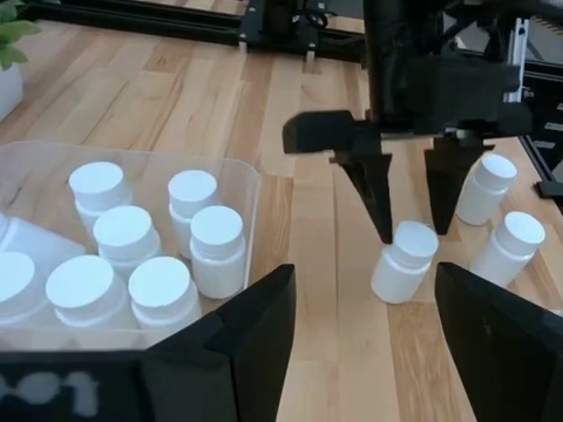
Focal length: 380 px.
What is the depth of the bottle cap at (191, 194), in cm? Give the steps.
Actual span: about 3.3 cm
Edge pixels: (169, 194), (215, 194)
Span in the image = 215 - 169 = 46 px
Depth = focal length * actual span / span in the image = 380 * 3.3 / 46 = 27.3 cm
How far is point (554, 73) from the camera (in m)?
0.674
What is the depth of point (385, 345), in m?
0.304
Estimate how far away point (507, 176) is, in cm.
36.5
